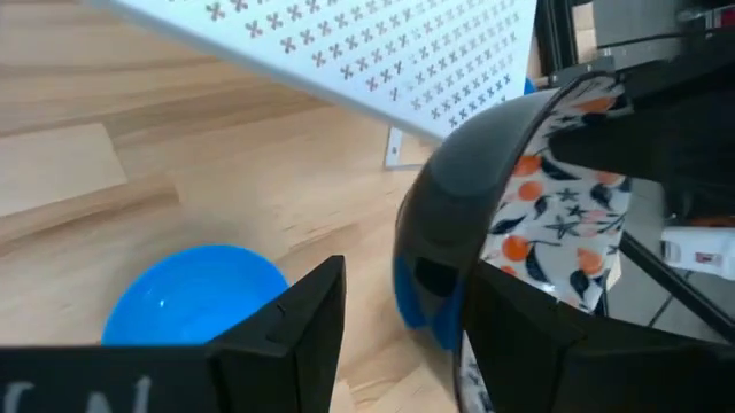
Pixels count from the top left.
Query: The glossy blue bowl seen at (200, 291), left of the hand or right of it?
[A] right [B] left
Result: [B] left
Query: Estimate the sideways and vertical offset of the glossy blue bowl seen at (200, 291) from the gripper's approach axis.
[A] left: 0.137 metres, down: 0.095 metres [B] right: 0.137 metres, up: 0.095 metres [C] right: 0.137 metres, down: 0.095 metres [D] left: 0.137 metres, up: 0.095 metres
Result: [A] left: 0.137 metres, down: 0.095 metres
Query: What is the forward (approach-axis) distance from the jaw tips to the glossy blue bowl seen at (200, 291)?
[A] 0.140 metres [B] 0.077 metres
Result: [A] 0.140 metres
